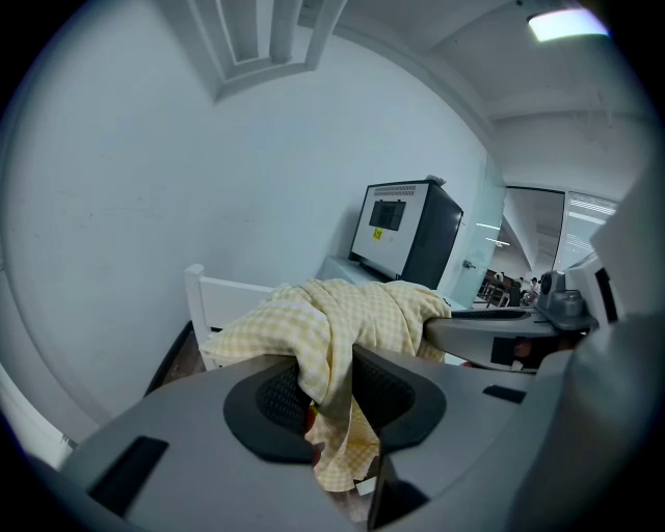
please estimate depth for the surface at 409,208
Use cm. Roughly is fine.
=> Roughly 60 cm
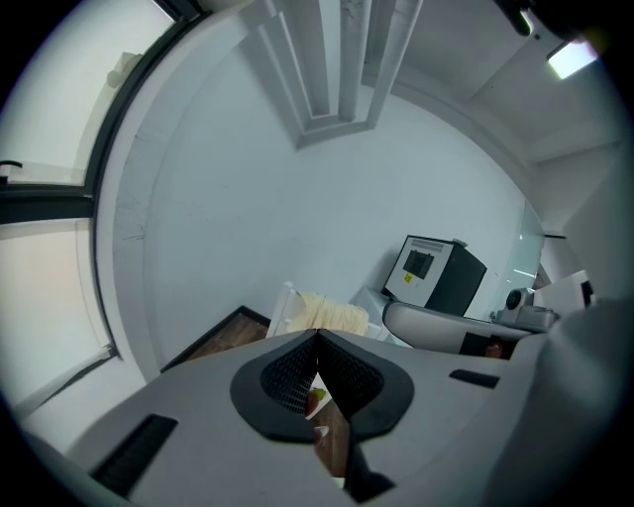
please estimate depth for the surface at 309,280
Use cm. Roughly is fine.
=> Roughly 122 cm
